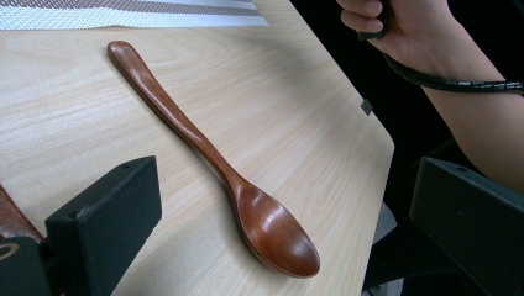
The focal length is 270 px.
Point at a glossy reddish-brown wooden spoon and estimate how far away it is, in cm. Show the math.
Location: (277, 239)
Edge pixels: (113, 42), (308, 276)
Size in the image = sqrt((308 - 113)^2 + (276 - 42)^2) = 305 px
Physical size ≈ 18.0 cm
Depth = focal length * physical size / size in the image = 270 * 18.0 / 305 = 15.9 cm
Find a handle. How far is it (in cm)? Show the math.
Location: (126, 58)
Edge pixels: (112, 42), (227, 181)
Size in the image = sqrt((227 - 112)^2 + (181 - 42)^2) = 180 px
Physical size ≈ 10.7 cm
Depth = focal length * physical size / size in the image = 270 * 10.7 / 180 = 16.1 cm
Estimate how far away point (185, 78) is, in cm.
19.5
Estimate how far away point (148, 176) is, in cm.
8.1
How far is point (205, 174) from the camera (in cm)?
16.5
